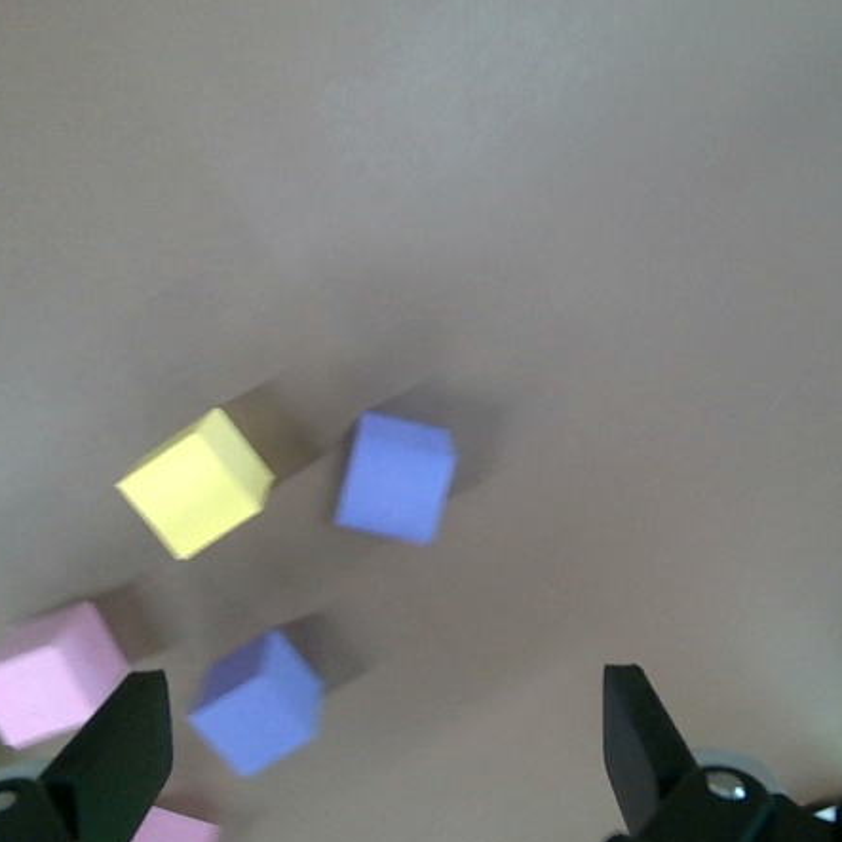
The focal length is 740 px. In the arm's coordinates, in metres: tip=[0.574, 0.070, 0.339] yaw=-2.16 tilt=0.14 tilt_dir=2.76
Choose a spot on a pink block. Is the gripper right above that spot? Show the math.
Pink block: pixel (54, 668)
Where the gripper would land: (398, 373)
Offset right in the image ≈ -0.227 m
Offset up in the image ≈ -0.177 m
Image right, in the arm's axes = (cos(yaw), sin(yaw)) = (cos(-2.16), sin(-2.16)) = (-0.556, -0.831)
Image up, in the arm's axes = (-sin(yaw), cos(yaw)) = (0.831, -0.556)
Move = offset right * image right + offset up * image up = -0.227 * (-0.556, -0.831) + (-0.177) * (0.831, -0.556) = (-0.021, 0.287) m
Goal = tip + move = (0.574, 0.070) + (-0.021, 0.287) = (0.553, 0.357) m
Distance to move = sqrt((-0.021)^2 + 0.287^2) = 0.288 m
Lined up (within 0.02 m)? 0.288 >= 0.02, so no
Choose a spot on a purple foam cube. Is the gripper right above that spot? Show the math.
Purple foam cube: pixel (255, 713)
Where the gripper would land: (398, 373)
Offset right in the image ≈ -0.101 m
Offset up in the image ≈ -0.219 m
Image right, in the arm's axes = (cos(yaw), sin(yaw)) = (cos(-2.16), sin(-2.16)) = (-0.556, -0.831)
Image up, in the arm's axes = (-sin(yaw), cos(yaw)) = (0.831, -0.556)
Move = offset right * image right + offset up * image up = -0.101 * (-0.556, -0.831) + (-0.219) * (0.831, -0.556) = (-0.126, 0.206) m
Goal = tip + move = (0.574, 0.070) + (-0.126, 0.206) = (0.448, 0.276) m
Distance to move = sqrt((-0.126)^2 + 0.206^2) = 0.241 m
Lined up (within 0.02 m)? 0.241 >= 0.02, so no
